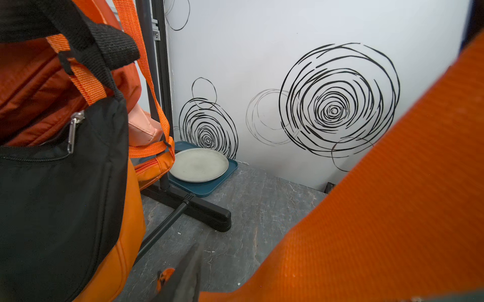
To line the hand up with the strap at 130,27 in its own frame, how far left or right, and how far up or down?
Go 14.0 cm left and 12.5 cm up.
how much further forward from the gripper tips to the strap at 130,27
Approximately 19.7 cm.
